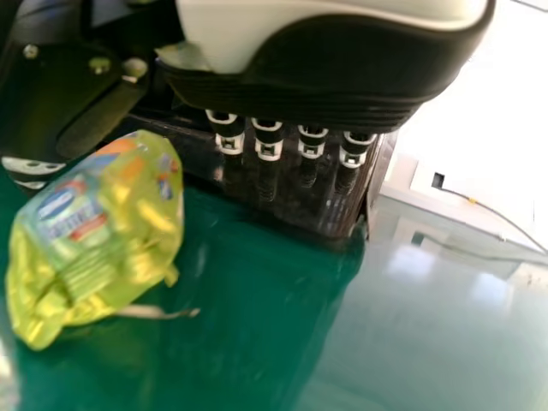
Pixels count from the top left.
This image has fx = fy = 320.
What is the depth value of pixel column 301, row 207?
A) 38.3 centimetres
B) 23.9 centimetres
B) 23.9 centimetres
Quick one: pixel column 196, row 210 or pixel column 300, row 331, which is farther out from the camera?
A) pixel column 196, row 210
B) pixel column 300, row 331
A) pixel column 196, row 210
Which of pixel column 196, row 294 or pixel column 436, row 154 is the shorter distance from the camera?
A) pixel column 196, row 294
B) pixel column 436, row 154
A) pixel column 196, row 294
what is distance of pixel column 193, row 306 to the camera
A) 5.9 centimetres
B) 12.6 centimetres
B) 12.6 centimetres
Is it more than 8.3 centimetres from the camera to pixel column 241, row 326?
A) Yes
B) No
A) Yes
